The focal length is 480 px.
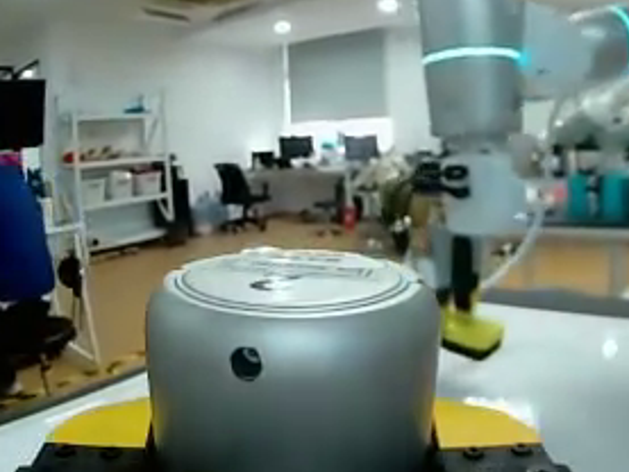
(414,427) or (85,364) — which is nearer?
(414,427)

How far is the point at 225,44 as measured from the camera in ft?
18.397

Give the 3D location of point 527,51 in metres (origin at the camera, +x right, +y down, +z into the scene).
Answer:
(0.221, -0.185, 0.432)

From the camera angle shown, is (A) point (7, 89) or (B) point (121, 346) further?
(B) point (121, 346)

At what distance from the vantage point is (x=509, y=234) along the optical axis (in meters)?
0.431

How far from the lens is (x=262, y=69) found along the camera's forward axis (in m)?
5.959

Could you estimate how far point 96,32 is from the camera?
4559 mm

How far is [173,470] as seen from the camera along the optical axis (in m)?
0.076

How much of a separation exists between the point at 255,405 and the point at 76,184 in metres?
4.934

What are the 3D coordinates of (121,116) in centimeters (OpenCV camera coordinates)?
(-208.2, -126.2, 478.0)

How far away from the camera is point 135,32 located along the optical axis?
485.3 centimetres

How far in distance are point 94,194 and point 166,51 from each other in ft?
6.234

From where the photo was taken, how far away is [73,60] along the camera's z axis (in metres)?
4.445

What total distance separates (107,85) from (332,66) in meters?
2.678

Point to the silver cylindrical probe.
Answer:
[296,314]

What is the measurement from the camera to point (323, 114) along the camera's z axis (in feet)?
19.005

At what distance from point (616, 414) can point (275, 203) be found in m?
5.719

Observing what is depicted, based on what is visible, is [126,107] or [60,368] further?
[126,107]
